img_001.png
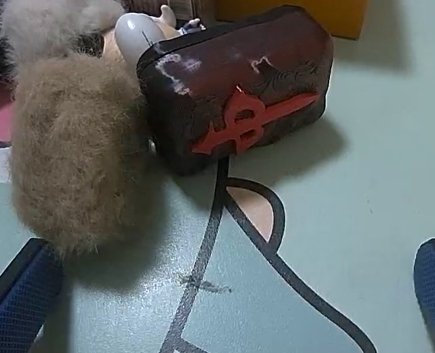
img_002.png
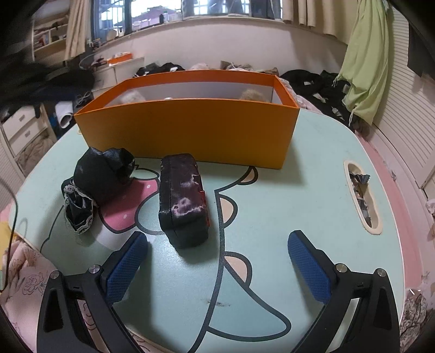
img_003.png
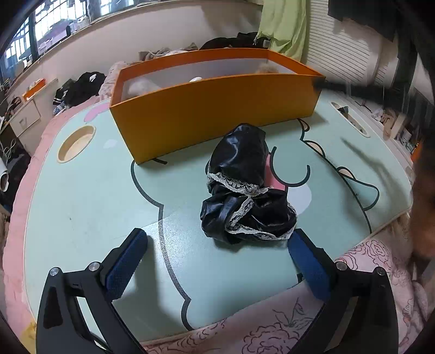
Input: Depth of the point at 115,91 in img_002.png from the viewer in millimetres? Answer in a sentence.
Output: It's about 223 mm away.
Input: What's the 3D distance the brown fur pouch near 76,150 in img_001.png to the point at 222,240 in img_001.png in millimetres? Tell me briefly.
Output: Around 54 mm, point to point.
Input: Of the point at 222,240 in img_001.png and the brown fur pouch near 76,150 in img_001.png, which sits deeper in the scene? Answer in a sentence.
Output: It's the point at 222,240 in img_001.png.
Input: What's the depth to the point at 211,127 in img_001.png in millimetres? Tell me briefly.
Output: 124 mm.
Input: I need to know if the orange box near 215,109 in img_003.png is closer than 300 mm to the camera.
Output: yes
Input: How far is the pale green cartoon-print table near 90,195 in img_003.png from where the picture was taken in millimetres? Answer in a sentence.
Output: The depth is 144 mm.
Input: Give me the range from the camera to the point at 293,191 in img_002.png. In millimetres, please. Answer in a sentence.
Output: That's 173 mm.
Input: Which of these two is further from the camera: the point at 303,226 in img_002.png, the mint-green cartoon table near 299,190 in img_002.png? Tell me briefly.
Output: Looks like the mint-green cartoon table near 299,190 in img_002.png.
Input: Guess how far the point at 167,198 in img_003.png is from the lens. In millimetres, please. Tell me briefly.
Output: Somewhere near 145 mm.
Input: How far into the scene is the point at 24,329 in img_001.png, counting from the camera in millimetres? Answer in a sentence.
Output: The depth is 92 mm.
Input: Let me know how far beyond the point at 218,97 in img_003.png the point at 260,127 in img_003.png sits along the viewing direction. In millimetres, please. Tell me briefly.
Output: Around 58 mm, I think.
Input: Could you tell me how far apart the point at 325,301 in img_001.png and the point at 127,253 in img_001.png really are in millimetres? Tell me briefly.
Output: Just about 63 mm.
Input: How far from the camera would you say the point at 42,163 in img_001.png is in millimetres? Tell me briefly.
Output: Somewhere near 105 mm.
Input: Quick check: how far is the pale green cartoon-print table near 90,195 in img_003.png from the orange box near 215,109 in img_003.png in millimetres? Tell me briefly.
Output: Approximately 163 mm.
